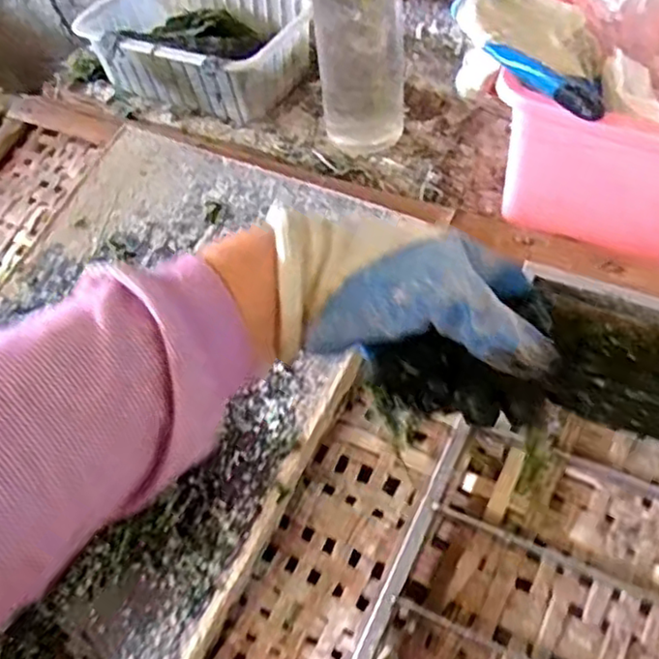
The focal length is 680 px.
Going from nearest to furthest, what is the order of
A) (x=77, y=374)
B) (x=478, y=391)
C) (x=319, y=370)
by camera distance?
(x=77, y=374) < (x=478, y=391) < (x=319, y=370)

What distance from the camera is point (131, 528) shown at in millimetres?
479

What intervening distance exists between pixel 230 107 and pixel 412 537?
1.801 feet

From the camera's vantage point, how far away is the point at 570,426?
0.468 m

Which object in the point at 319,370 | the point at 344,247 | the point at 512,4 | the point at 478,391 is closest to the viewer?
the point at 344,247

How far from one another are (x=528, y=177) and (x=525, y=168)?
0.012 m

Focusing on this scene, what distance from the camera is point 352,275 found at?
29.4 cm

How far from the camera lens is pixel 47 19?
1.019m

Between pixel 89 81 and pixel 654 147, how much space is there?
66.5cm

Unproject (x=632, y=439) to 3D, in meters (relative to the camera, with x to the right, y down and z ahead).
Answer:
(0.208, 0.076, 0.459)

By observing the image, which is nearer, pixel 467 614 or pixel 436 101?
pixel 467 614

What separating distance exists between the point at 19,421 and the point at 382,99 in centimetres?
54.4

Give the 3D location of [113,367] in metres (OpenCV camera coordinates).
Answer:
(-0.080, 0.014, 0.254)

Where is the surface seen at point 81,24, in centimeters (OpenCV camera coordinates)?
(-28.0, -34.5, 77.7)

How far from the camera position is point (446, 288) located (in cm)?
29.4

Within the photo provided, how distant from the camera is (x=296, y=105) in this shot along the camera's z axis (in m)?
0.809

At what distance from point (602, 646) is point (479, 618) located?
74mm

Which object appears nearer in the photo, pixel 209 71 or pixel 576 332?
pixel 576 332

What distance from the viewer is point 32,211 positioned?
709 millimetres

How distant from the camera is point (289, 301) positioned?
295mm

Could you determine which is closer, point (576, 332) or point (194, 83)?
point (576, 332)

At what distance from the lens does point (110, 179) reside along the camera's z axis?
653 mm

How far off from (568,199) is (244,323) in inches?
16.86
